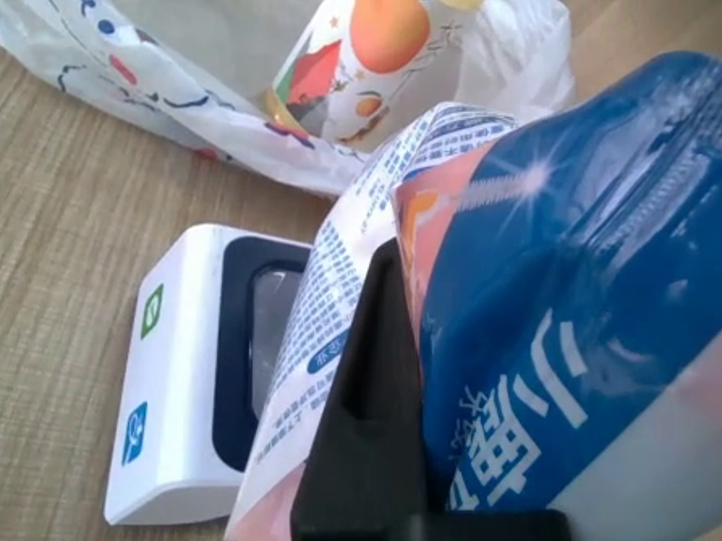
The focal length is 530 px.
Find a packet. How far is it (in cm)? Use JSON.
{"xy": [654, 248], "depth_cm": 4.7}
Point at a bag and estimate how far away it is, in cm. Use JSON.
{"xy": [169, 62], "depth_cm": 21.2}
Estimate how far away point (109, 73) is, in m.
0.23
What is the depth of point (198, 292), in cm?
17.6
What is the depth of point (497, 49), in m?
0.36
